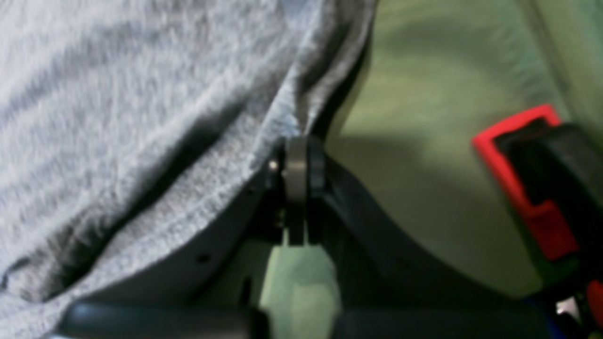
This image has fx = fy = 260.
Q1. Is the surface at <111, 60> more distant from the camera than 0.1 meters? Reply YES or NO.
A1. YES

